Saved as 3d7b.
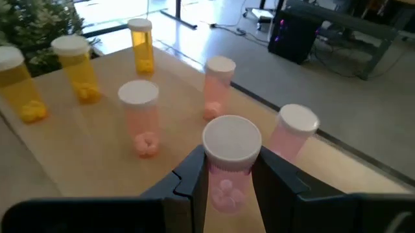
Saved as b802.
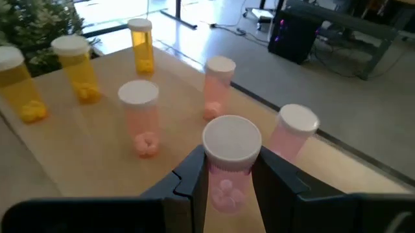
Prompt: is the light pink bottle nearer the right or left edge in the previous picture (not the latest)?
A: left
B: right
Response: B

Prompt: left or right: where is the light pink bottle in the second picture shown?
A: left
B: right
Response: B

